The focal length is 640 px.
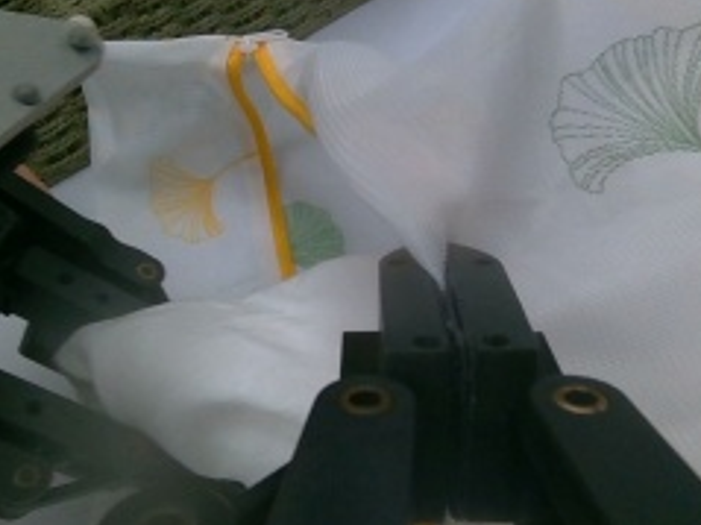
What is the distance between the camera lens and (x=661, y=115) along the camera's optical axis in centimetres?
23.3

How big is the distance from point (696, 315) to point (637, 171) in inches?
2.33

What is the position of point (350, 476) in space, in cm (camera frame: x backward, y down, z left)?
(-5.9, 2.0, 0.0)

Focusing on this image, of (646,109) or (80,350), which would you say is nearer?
(80,350)

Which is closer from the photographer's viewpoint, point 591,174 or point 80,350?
point 80,350

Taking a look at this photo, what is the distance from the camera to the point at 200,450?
135 mm

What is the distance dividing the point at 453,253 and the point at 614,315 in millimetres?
112

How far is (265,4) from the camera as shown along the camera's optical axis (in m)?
0.355

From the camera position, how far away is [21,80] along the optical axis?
116 millimetres

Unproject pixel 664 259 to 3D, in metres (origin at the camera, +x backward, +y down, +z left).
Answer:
(-0.210, -0.001, -0.106)

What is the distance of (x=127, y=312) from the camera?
0.175 meters

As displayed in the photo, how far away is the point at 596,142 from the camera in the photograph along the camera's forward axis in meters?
0.230

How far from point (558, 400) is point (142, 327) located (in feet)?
0.373

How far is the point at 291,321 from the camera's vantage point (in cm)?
15.7

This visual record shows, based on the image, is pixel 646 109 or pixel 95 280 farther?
pixel 646 109

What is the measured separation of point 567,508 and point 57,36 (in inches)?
4.69

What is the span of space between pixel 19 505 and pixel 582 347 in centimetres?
16.1

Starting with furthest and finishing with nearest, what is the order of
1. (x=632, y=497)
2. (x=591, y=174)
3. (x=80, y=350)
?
(x=591, y=174) > (x=80, y=350) > (x=632, y=497)

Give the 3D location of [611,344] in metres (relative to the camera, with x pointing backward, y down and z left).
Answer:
(-0.201, 0.026, -0.084)

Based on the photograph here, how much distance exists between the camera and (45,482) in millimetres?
144

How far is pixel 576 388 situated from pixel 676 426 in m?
0.140

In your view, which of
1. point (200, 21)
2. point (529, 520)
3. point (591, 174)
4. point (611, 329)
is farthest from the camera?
point (200, 21)

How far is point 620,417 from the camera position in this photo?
0.067m
